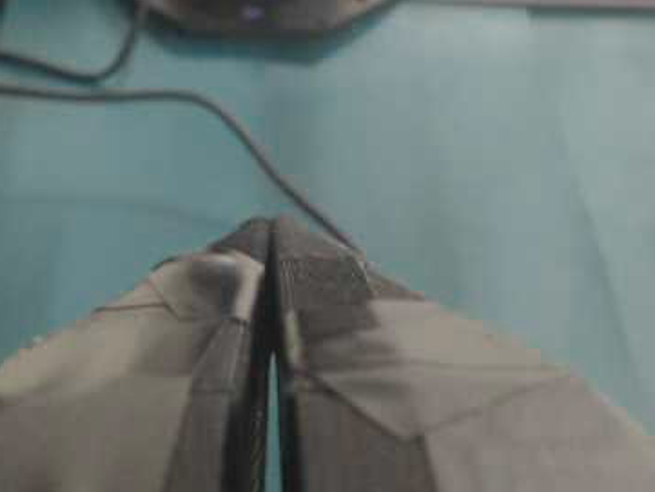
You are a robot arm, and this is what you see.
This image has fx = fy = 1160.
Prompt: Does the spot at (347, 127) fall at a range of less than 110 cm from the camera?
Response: Yes.

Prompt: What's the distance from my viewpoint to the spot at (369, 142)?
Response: 64.1 cm.

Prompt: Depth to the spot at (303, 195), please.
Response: 60.5 cm.

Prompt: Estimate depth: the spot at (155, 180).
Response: 60.5 cm.

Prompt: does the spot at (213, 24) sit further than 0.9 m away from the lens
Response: No.

